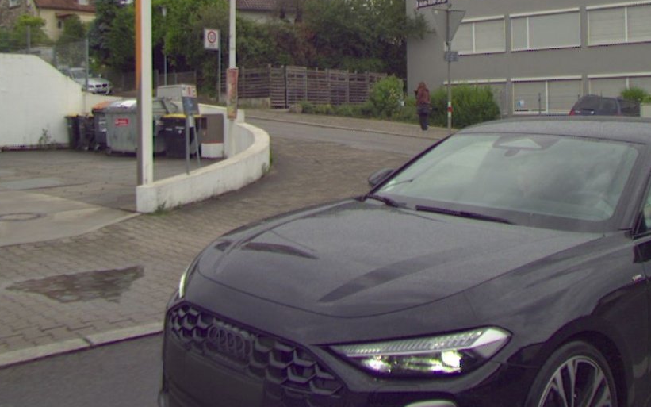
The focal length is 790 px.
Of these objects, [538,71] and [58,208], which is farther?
[538,71]

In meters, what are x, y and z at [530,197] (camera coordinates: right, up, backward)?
(1.28, 0.04, -5.01)

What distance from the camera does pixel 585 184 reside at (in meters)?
4.94

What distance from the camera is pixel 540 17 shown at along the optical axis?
39.3 metres

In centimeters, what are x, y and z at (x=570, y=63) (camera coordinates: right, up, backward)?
(1202, 663, -3859)

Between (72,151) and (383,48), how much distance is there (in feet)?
86.1

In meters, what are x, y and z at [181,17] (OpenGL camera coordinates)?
(-6.89, 8.52, -36.54)

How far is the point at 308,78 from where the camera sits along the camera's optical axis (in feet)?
136

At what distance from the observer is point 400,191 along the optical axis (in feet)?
15.5

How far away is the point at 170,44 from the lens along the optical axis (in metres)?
36.8

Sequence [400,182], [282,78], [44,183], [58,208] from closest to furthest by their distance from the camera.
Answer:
[400,182]
[58,208]
[44,183]
[282,78]

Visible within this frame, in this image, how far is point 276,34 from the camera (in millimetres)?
39936

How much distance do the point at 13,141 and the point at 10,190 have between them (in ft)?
38.2

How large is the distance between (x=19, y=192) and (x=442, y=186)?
911cm

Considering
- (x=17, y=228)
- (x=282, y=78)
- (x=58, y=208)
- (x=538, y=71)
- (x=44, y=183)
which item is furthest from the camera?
(x=538, y=71)

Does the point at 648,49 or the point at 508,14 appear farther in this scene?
the point at 508,14

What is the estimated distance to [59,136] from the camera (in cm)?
2438

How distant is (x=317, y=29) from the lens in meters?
42.2

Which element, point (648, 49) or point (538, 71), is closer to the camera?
point (648, 49)

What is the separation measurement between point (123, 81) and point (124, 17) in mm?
4451

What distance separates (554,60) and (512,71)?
2.29 metres

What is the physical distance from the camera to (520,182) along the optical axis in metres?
5.07

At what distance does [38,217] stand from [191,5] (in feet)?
93.9
